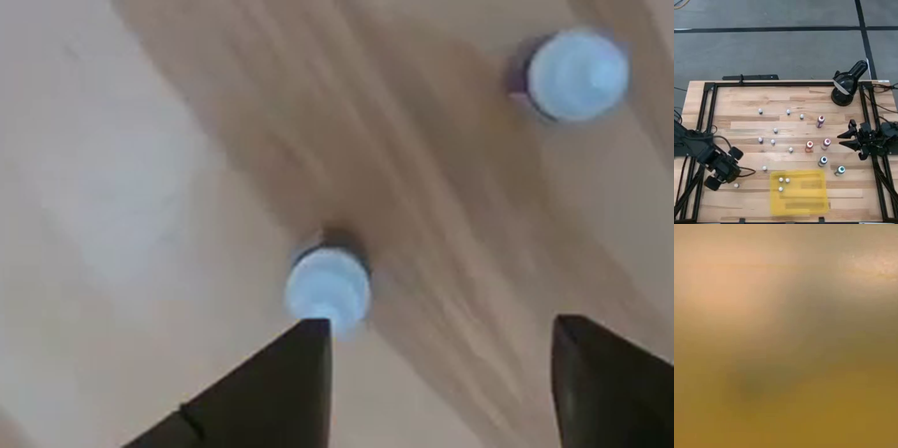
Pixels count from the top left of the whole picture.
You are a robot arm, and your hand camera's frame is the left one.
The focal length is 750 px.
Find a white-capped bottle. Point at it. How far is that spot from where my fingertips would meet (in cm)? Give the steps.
Where the fingertips would meet: pixel (449, 355), depth ~ 11.0 cm
White-capped bottle: pixel (326, 285), depth ~ 15.6 cm
Forward = object depth - fingertip depth = 15.6 - 11.0 = 4.6 cm
Right of the fingertips ~ -2.1 cm
Down from the fingertips ~ -0.6 cm
Straight-line distance = sqrt(forward**2 + right**2 + down**2) = sqrt(4.6**2 + (-2.1)**2 + (-0.6)**2) = 5.1 cm
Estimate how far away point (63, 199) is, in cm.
18.4
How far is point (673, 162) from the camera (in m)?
0.186
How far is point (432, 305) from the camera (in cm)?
19.1
